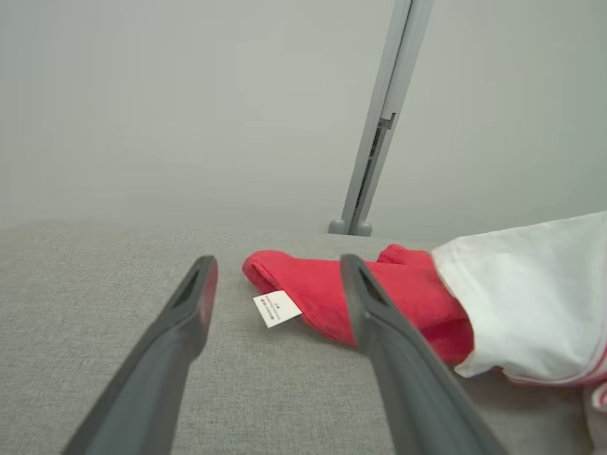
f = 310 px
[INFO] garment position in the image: <533, 304>
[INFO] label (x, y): <276, 308>
